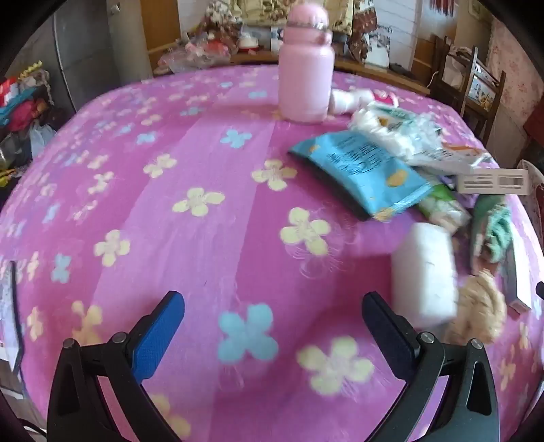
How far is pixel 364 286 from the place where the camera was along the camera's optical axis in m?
0.126

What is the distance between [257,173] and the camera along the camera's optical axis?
186mm

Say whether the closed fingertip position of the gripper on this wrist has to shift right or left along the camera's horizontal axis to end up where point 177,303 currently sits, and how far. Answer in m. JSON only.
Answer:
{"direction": "left", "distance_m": 0.052}

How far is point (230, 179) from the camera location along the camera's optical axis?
7.16 inches

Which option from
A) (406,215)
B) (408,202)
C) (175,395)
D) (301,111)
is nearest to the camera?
(175,395)

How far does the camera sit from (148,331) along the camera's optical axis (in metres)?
0.070

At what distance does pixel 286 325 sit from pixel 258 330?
16mm

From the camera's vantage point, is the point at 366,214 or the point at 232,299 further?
the point at 366,214

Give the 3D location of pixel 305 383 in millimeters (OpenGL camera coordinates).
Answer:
(19, -83, -94)

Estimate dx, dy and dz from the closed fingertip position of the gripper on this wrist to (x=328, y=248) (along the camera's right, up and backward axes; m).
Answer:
(0.040, 0.025, -0.012)

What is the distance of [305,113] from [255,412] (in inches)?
11.55

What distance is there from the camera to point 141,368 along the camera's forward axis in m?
0.056

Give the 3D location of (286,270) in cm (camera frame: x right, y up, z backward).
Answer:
(1.0, -2.3, -13.4)

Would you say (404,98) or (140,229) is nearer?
(140,229)

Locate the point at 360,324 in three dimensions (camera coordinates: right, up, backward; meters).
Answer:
(0.055, -0.056, -0.112)

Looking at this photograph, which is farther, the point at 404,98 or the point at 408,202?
the point at 404,98

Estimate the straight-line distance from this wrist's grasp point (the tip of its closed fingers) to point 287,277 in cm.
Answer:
1.2

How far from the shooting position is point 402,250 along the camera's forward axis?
0.383 feet

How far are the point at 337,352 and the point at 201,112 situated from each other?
347 mm

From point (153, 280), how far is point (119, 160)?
20.2 centimetres

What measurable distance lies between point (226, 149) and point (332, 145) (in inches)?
4.39

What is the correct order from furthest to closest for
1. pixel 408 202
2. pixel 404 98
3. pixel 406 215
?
1. pixel 404 98
2. pixel 406 215
3. pixel 408 202

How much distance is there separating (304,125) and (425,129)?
0.502 feet

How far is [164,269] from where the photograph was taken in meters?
0.133

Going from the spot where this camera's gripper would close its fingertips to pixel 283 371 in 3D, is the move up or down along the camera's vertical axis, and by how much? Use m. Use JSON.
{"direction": "down", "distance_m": 0.042}

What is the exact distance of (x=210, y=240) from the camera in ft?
0.481

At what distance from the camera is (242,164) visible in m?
0.194
